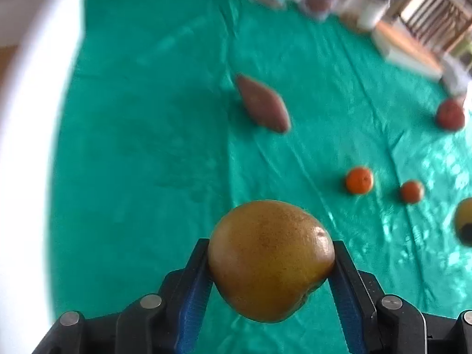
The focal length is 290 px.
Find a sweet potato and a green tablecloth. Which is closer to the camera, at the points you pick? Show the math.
Sweet potato: at (262, 103), depth ≈ 29.6 cm
Green tablecloth: at (162, 145), depth ≈ 26.3 cm
Comparison: 26.3 < 29.6
Answer: green tablecloth
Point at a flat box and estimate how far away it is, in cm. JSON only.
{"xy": [407, 52], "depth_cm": 55.0}
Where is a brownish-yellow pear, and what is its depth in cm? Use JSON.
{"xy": [271, 261], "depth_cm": 8.8}
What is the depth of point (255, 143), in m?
0.30
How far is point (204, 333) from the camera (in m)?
0.20
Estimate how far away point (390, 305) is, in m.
0.07
